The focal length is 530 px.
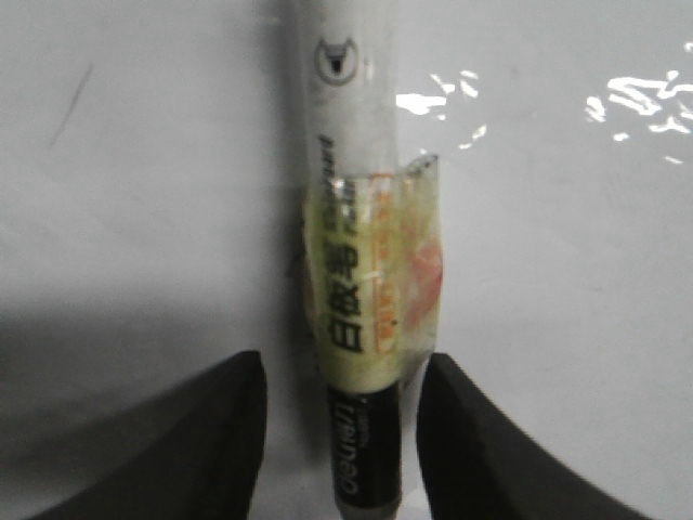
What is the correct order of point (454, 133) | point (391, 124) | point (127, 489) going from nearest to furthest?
1. point (127, 489)
2. point (391, 124)
3. point (454, 133)

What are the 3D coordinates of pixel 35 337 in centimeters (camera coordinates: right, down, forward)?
(-6.5, 2.1, 11.2)

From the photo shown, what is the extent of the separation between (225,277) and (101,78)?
0.150 ft

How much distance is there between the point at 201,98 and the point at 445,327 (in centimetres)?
7.6

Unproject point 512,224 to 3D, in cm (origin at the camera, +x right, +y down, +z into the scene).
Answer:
(3.9, -0.3, 12.5)

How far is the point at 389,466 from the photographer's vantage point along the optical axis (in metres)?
0.107

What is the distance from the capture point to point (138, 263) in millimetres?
111

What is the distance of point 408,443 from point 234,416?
6.7 cm

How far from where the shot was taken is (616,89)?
0.119m

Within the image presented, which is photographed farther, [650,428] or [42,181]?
[650,428]

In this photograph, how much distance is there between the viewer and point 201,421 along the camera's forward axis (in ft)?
0.270

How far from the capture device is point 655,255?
0.443 ft

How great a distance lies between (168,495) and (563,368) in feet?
0.361

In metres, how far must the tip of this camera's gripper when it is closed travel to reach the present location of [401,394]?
0.015

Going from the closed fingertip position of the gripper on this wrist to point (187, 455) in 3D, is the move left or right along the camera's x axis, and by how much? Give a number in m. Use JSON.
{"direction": "left", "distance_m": 0.021}

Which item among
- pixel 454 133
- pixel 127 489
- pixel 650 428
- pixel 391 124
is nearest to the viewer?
pixel 127 489

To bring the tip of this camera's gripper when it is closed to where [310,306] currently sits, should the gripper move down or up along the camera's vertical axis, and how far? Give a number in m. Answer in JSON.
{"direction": "up", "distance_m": 0.020}

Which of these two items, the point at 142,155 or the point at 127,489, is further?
the point at 142,155

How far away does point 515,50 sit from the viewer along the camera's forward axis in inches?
4.42

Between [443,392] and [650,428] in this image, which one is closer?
[443,392]

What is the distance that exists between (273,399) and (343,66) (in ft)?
0.261

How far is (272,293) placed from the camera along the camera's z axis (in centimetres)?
11.8

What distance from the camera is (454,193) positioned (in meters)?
0.120

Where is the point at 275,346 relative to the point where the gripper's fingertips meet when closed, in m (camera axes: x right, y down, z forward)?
(-0.016, -0.008, 0.006)

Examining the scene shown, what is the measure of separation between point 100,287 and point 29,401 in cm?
3.0

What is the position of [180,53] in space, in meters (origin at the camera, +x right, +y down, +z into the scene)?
(-0.031, -0.035, 0.101)

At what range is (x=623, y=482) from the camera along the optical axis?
0.160 m
